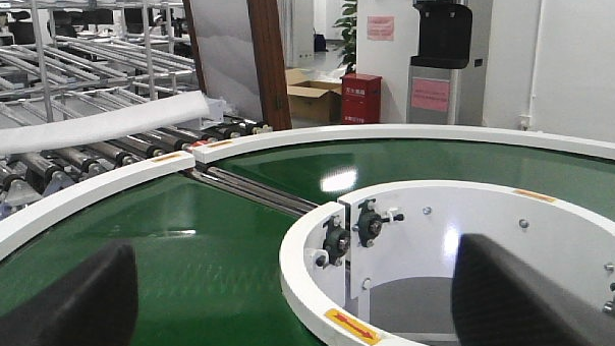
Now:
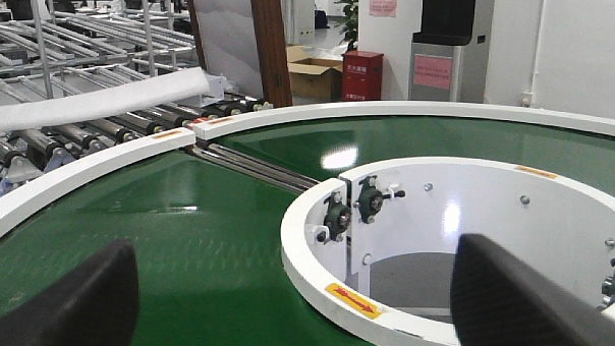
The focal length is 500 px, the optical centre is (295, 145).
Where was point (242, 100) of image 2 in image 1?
[242, 123]
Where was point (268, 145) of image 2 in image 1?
[267, 168]
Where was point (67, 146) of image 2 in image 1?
[66, 169]
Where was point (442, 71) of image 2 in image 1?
[440, 94]
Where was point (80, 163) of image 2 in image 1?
[80, 186]
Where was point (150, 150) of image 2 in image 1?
[149, 173]
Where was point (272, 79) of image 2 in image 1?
[271, 102]
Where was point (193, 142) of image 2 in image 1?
[193, 166]
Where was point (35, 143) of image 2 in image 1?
[34, 167]
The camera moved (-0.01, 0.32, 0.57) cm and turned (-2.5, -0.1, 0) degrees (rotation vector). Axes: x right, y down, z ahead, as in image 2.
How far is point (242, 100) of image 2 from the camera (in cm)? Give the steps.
In image 1: (242, 123)
Lens distortion: small
Without the rotation = (242, 123) rotated by (2.5, 0.1, 0) degrees = (243, 101)
Parallax in x = 243 − 242 = 1 px, too small to triangulate
Estimated depth ≈ 197.2 cm
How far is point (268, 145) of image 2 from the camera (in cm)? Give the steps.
In image 1: (267, 168)
Lens distortion: small
Without the rotation = (267, 168) rotated by (2.5, 0.1, 0) degrees = (268, 146)
Parallax in y = 146 − 145 = 1 px, too small to triangulate
Estimated depth ≈ 135.2 cm
